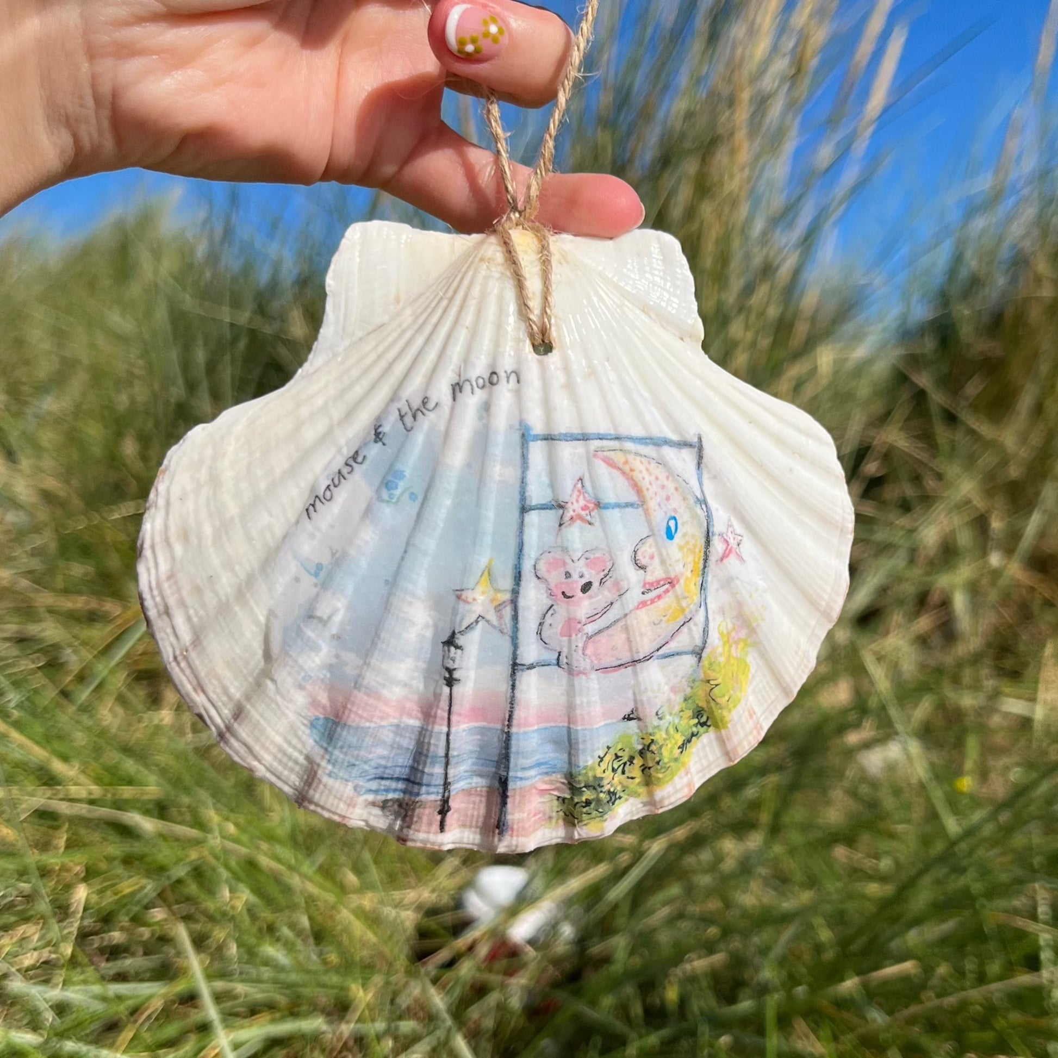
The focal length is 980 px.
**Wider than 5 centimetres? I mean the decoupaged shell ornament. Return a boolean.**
true

